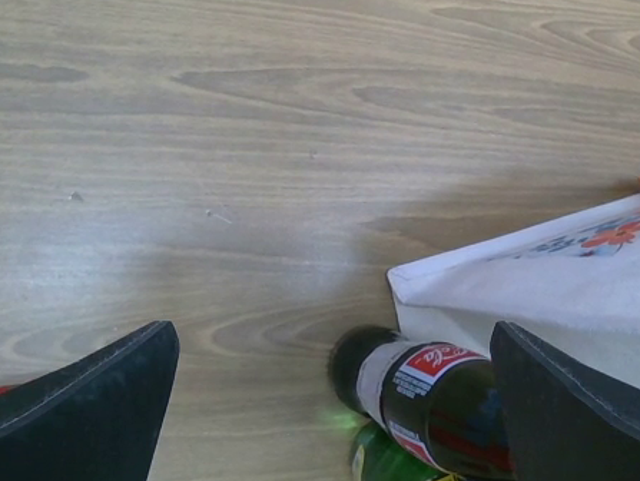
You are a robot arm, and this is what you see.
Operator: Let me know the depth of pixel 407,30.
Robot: around 16.3 inches
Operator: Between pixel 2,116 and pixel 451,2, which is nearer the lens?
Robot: pixel 2,116
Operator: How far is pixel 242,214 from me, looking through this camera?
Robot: around 14.7 inches
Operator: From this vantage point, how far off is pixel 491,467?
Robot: around 8.4 inches
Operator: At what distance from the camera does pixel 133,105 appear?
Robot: around 14.2 inches
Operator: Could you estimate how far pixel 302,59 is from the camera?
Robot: around 15.4 inches
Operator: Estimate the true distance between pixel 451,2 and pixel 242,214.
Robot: around 9.0 inches
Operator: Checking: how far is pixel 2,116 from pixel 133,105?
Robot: around 2.9 inches
